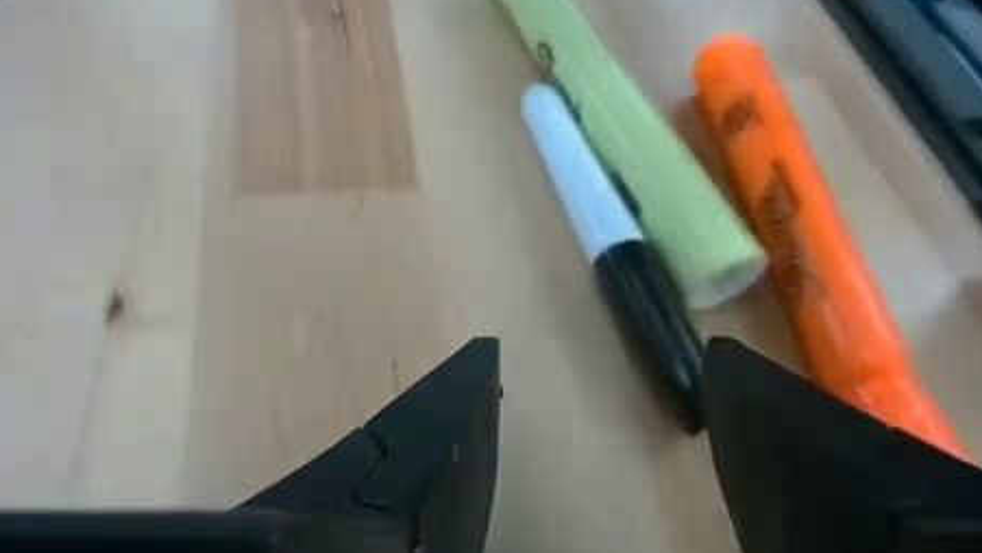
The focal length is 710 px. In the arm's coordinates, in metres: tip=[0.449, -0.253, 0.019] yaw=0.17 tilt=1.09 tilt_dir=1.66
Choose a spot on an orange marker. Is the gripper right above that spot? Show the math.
Orange marker: at (850, 334)
Where the gripper would land: (583, 433)
Error right in the picture ≈ 0.049 m
Error up in the picture ≈ 0.018 m
Picture right, in the arm's axes = (cos(yaw), sin(yaw)) = (cos(0.17), sin(0.17)) = (0.986, 0.169)
Picture up, in the arm's axes = (-sin(yaw), cos(yaw)) = (-0.169, 0.986)
Move = error right × picture right + error up × picture up = 0.049 × (0.986, 0.169) + 0.018 × (-0.169, 0.986) = (0.045, 0.026) m
Target = tip + move = (0.449, -0.253) + (0.045, 0.026) = (0.494, -0.227) m
Distance to move = √(0.045² + 0.026²) = 0.052 m
Lined up (within 0.02 m)? 0.052 ≥ 0.02, so no
